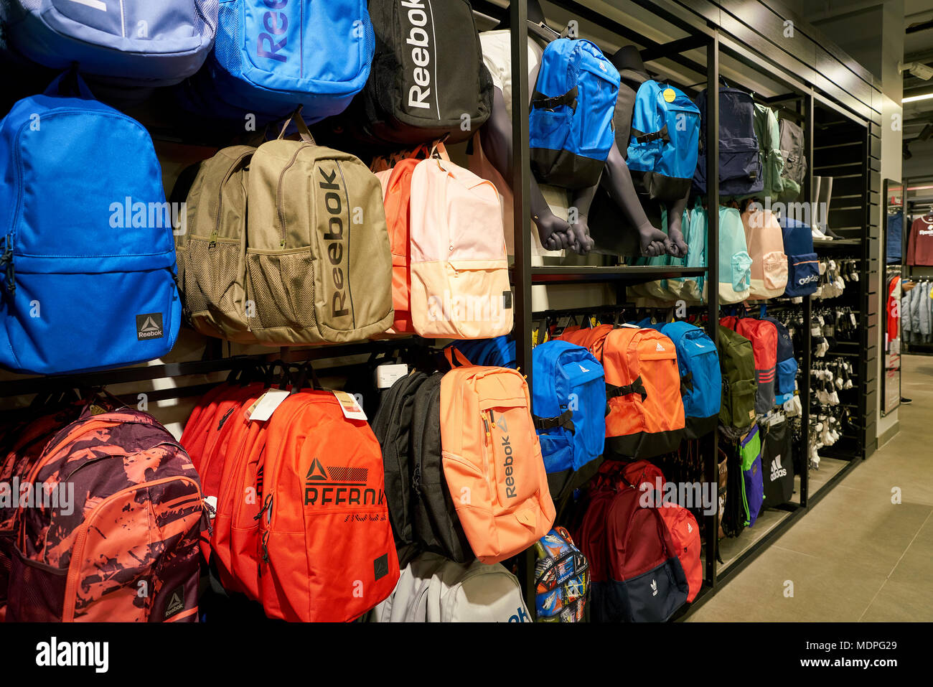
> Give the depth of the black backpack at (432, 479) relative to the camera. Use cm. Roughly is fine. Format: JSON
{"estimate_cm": 175}
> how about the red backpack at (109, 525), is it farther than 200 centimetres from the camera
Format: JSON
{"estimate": false}
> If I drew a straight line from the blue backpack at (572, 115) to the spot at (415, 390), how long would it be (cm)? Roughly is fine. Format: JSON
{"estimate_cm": 89}
